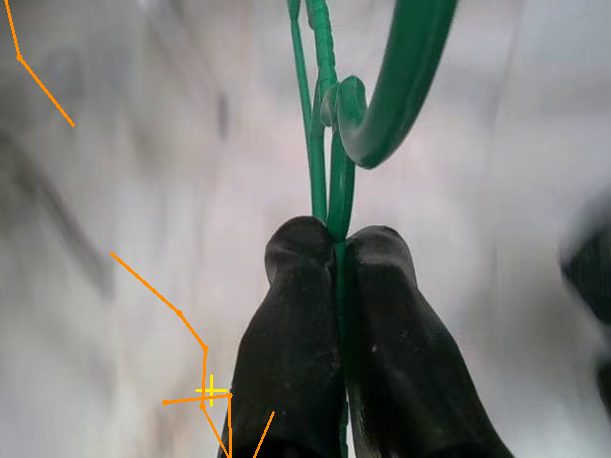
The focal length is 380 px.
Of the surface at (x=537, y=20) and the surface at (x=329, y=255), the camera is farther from the surface at (x=537, y=20).
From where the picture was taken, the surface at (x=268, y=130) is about 863 millimeters away.
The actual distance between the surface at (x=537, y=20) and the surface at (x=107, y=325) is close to 1135 millimeters.
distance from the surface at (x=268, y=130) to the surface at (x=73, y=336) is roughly 614 millimeters
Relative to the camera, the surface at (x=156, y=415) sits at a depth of 759 millimeters.
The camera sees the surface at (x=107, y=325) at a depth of 815 millimeters.
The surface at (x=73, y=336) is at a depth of 824 millimeters.
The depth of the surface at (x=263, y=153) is 850 millimeters.
